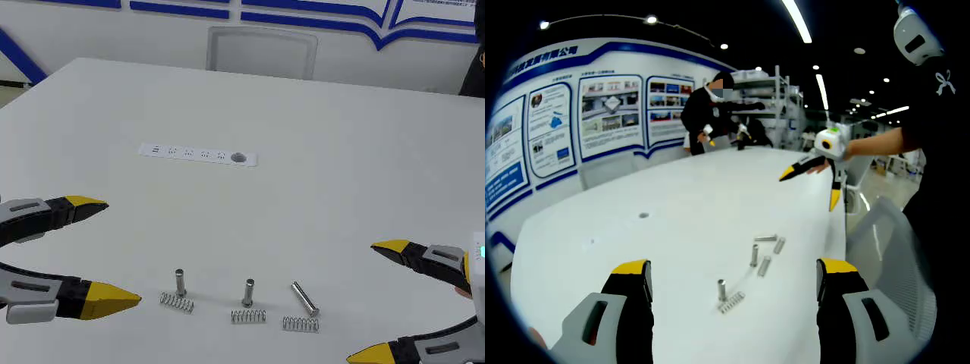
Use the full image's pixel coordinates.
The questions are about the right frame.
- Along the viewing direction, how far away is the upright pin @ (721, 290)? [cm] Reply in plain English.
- From the viewpoint of this photo, the upright pin @ (721, 290) is 22.3cm away.
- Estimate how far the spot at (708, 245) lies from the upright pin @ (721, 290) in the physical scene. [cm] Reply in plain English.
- Taking depth into account, the upright pin @ (721, 290) and the spot at (708, 245) are 16.6cm apart.
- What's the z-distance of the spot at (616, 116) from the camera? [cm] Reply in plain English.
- Along the camera's viewing axis, the spot at (616, 116) is 155.2cm out.
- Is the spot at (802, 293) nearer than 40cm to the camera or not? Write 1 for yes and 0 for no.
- 1
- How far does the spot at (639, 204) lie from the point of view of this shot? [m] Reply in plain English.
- In camera coordinates, the spot at (639, 204) has a depth of 0.565m.
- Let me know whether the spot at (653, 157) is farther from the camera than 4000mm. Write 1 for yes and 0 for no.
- 0
